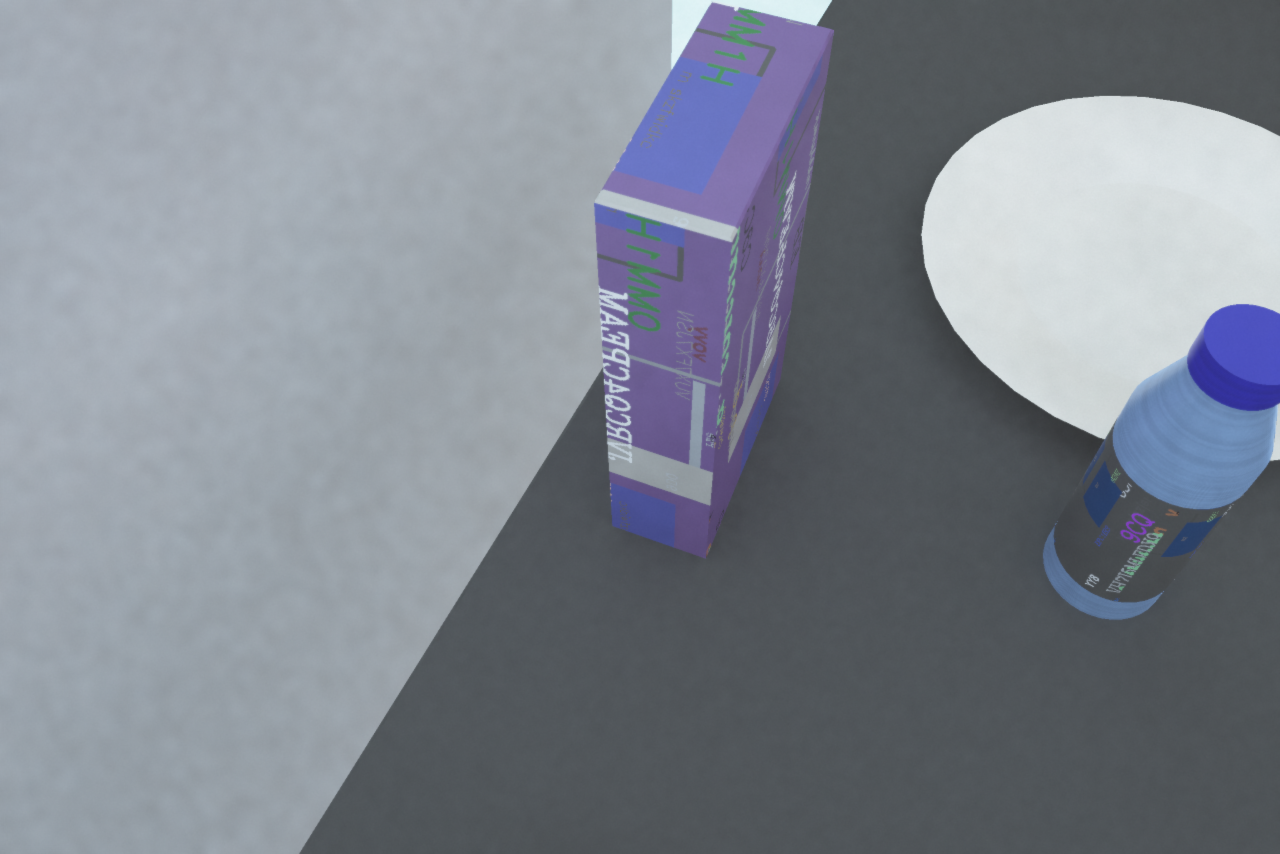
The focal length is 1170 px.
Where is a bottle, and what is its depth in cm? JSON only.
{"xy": [1170, 467], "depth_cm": 36.6}
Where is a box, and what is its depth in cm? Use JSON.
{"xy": [705, 267], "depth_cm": 32.3}
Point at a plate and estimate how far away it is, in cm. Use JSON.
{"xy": [1102, 244], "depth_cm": 54.8}
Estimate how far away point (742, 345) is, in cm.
38.2
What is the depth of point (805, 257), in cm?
55.0
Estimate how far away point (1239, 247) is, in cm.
54.6
